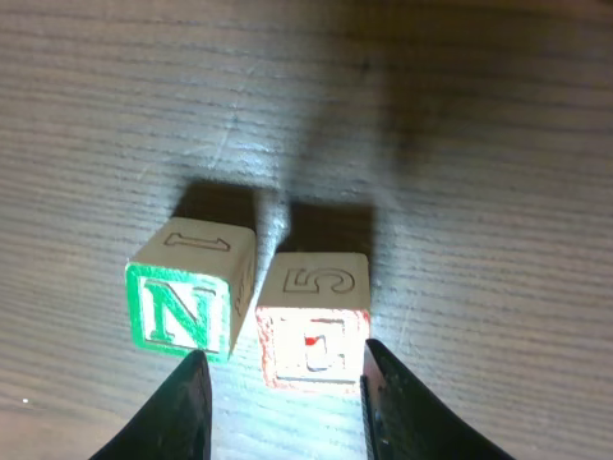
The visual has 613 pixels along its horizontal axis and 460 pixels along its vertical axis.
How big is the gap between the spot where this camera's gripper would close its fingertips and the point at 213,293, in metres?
0.028

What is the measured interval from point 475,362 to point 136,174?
5.09 inches

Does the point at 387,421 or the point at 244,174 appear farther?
the point at 244,174

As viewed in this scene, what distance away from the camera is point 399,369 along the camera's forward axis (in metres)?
0.078

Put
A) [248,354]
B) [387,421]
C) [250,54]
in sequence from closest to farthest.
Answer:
[387,421] → [250,54] → [248,354]

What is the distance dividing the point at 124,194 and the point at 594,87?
0.135m

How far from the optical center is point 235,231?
12.9cm

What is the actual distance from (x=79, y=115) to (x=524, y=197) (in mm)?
133

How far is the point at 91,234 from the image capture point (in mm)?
139

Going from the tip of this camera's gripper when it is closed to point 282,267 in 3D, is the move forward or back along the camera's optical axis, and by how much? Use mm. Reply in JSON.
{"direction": "forward", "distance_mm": 29}

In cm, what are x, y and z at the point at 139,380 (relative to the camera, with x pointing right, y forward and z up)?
(-7.0, 16.8, -6.3)

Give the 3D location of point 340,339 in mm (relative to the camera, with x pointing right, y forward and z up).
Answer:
(9, 109, -28)

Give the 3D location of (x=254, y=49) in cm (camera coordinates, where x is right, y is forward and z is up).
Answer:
(-1.4, 11.0, 4.8)

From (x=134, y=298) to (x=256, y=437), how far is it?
9.7cm

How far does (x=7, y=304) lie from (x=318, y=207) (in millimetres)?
134

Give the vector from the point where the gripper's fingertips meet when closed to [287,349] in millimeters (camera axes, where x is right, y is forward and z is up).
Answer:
(3, 17, 2)

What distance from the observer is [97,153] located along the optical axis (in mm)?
126

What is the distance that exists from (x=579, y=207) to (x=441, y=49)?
2.31 inches

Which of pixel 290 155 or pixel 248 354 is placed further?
pixel 248 354

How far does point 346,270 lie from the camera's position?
0.122 meters

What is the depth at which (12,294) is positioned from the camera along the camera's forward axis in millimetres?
155

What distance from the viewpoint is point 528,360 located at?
14.3cm

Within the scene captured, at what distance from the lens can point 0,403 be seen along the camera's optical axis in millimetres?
184

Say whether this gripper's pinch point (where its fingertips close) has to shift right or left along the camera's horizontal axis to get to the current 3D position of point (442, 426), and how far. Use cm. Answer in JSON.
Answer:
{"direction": "right", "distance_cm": 2.7}

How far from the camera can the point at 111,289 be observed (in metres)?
0.149

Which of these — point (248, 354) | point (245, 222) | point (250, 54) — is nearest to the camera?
point (250, 54)

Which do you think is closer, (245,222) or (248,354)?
(245,222)
